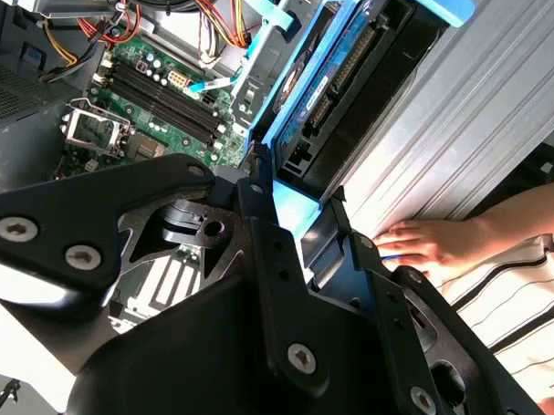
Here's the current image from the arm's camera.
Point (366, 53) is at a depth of 11.9 cm.
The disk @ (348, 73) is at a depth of 12.3 cm.
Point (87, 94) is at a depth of 42.1 cm.
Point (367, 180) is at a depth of 48.1 cm.
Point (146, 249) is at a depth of 10.1 cm.
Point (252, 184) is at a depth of 11.8 cm.
